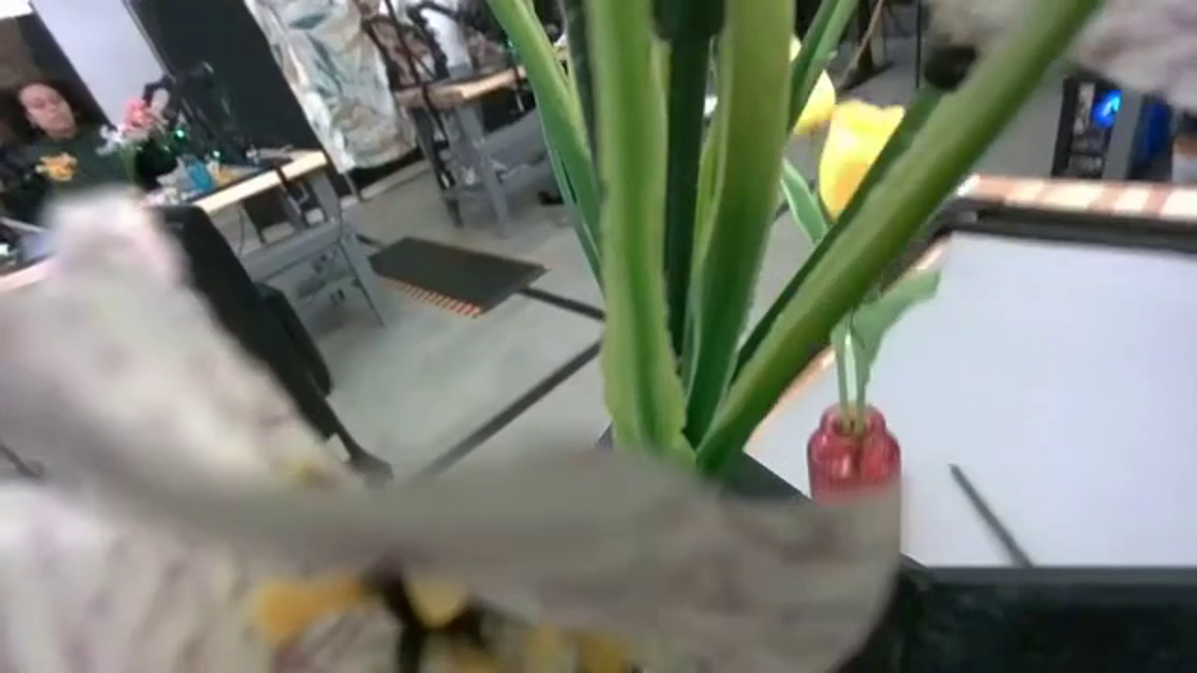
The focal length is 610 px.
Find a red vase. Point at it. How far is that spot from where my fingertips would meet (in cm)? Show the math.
Where the fingertips would meet: at (661, 448), depth ≈ 11.0 cm
Red vase: at (853, 458), depth ≈ 33.6 cm
Ahead = object depth − fingertip depth = 33.6 − 11.0 = 22.6 cm
Right of the fingertips ≈ 12.8 cm
Down from the fingertips ≈ 4.6 cm
Straight-line distance = √(ahead² + right² + down²) = √(22.6² + 12.8² + 4.6²) = 26.4 cm
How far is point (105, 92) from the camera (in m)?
3.145
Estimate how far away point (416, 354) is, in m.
2.727
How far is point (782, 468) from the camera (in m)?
0.504
